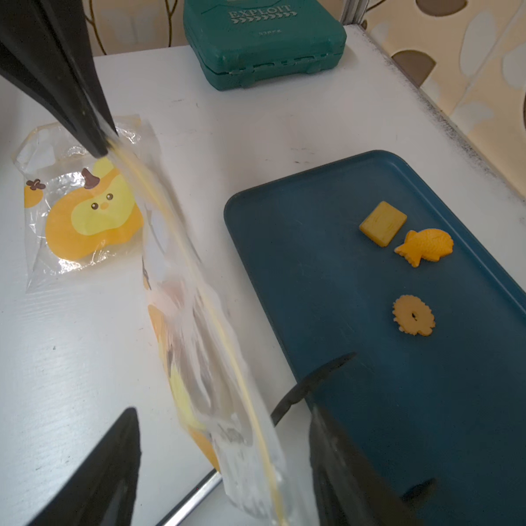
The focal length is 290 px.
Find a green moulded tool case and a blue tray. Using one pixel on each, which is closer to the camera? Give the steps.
Green moulded tool case: at (255, 40), depth: about 46.5 cm
Blue tray: at (480, 406), depth: about 27.0 cm
Depths: 27.0 < 46.5
Answer: blue tray
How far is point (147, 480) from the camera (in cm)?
24.0
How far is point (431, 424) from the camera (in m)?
0.26
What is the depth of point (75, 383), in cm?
27.2
